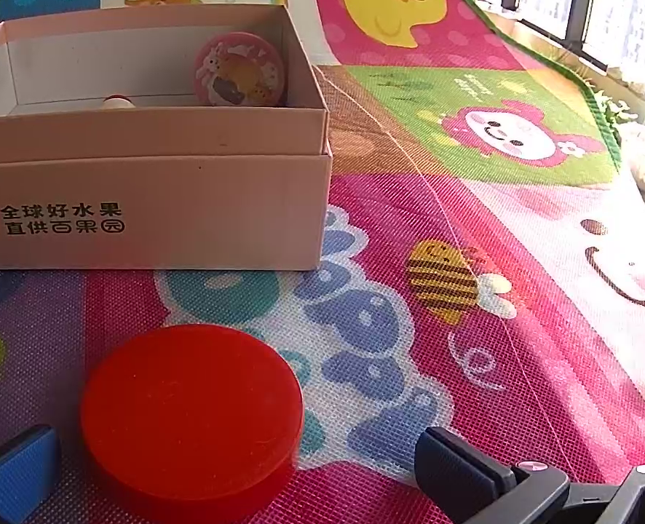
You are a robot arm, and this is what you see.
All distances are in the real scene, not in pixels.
Q: From point (x=592, y=213), how far is point (x=460, y=495)?
A: 256 millimeters
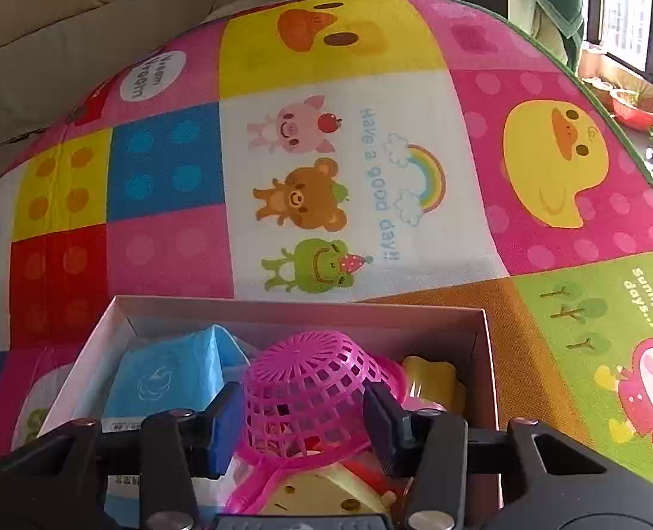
Q: From point (x=215, y=327), how far is point (x=526, y=68)?
A: 350 millimeters
